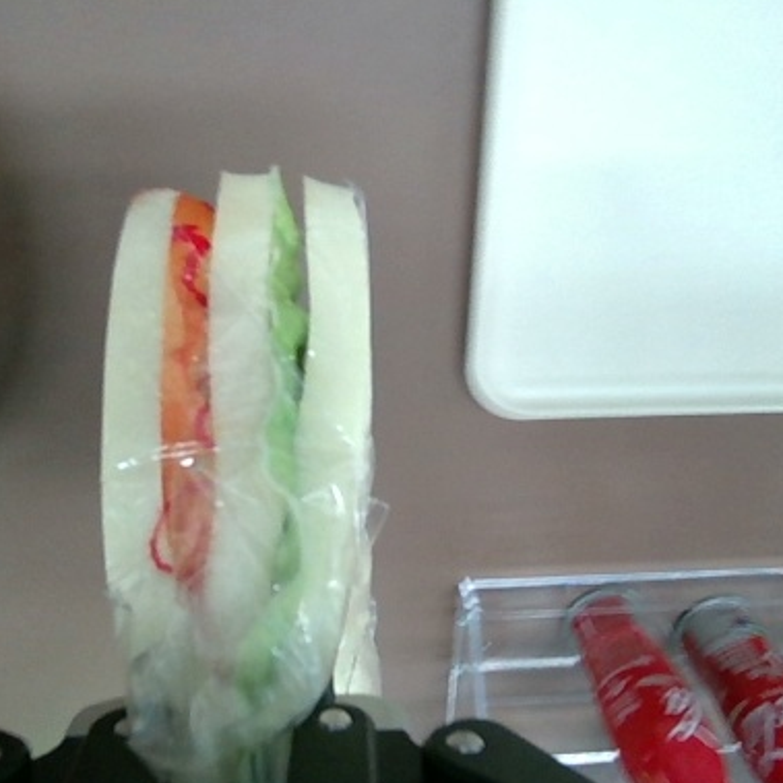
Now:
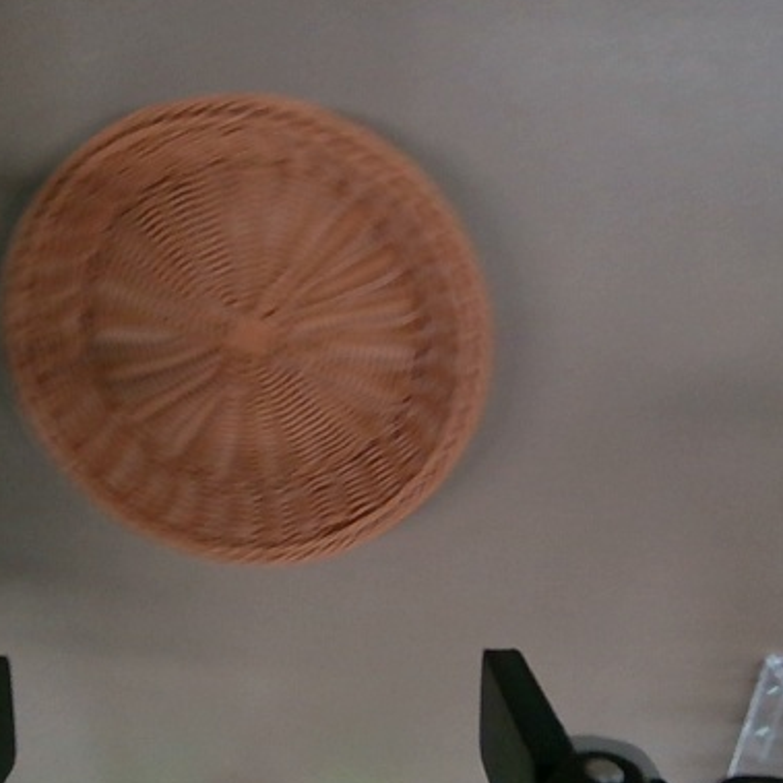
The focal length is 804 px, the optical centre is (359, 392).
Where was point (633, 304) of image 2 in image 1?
[166, 140]
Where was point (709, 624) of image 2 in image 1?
[381, 553]
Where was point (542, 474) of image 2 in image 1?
hidden
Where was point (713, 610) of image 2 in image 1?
[382, 535]
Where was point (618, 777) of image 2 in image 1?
on the gripper
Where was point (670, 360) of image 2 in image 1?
hidden
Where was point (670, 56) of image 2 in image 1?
out of view
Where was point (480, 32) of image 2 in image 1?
out of view
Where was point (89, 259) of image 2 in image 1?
out of view
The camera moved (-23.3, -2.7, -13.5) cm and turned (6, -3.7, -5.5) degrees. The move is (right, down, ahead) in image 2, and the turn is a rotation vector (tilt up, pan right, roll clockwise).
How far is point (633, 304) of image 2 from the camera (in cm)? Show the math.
Match in image 1: (166, 140)
Lens distortion: small
Without the rotation = (166, 140) rotated by (-6, 3.7, 5.5) degrees = (245, 218)
Disparity in x = 245 − 633 = -388 px
Pixels from centre = 245 − 359 = -114 px
Depth = (focal length × move right − pixels from centre × move ahead) ÷ disparity = (804 × (-23.3) − (-114) × (-13.5)) ÷ (-388) = (-18733.2 − 1539) ÷ (-388) = -20272.2 ÷ (-388) = 52.2 cm
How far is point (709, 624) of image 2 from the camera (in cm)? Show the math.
Match in image 1: (381, 553)
Lens distortion: small
Without the rotation = (381, 553) rotated by (-6, 3.7, 5.5) degrees = (414, 647)
Disparity in x = 414 − 709 = -295 px
Pixels from centre = 414 − 359 = 55 px
Depth = (focal length × move right − pixels from centre × move ahead) ÷ disparity = (804 × (-23.3) − 55 × (-13.5)) ÷ (-295) = (-18733.2 − (-742.5)) ÷ (-295) = -17990.7 ÷ (-295) = 61.0 cm
